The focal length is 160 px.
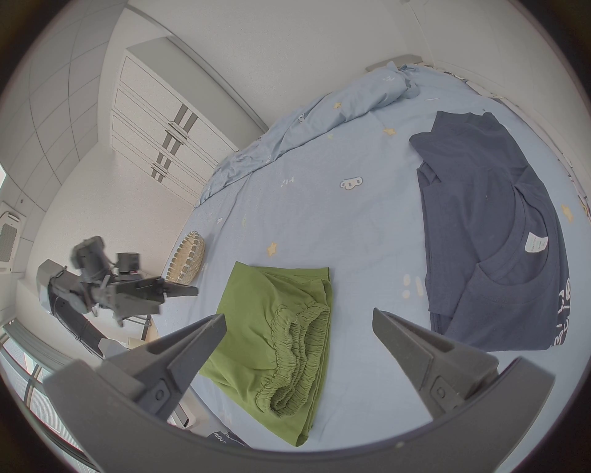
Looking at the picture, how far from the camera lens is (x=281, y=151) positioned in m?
0.639

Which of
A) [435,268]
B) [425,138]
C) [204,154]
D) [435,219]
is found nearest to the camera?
[435,268]

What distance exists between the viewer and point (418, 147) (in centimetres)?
25.0

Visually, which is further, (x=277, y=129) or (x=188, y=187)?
(x=188, y=187)

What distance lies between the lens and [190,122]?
1.053 metres

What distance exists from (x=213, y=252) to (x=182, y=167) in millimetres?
1670

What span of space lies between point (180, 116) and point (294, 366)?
177.4 cm

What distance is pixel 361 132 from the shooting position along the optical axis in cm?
40.9

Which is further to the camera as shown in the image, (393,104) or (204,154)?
(204,154)

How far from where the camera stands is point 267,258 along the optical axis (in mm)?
373

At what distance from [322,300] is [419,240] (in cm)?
17.1

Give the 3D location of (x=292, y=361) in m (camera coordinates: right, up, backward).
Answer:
(-0.003, -0.175, -0.190)

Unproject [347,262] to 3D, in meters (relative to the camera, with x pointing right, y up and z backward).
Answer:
(0.085, -0.042, -0.252)

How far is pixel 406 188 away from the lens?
24.5cm

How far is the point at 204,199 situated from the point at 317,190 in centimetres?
109.3

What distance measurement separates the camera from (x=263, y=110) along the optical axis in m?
1.356

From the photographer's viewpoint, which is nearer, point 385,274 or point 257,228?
point 385,274

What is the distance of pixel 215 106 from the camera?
108.4 centimetres

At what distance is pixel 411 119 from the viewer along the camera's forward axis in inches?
12.20

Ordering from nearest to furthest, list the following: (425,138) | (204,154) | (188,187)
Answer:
(425,138) < (204,154) < (188,187)

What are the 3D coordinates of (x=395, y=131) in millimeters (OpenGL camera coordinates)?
(261, 273, -325)

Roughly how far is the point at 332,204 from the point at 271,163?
467 millimetres

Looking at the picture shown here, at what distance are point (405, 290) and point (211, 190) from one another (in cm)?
119.9
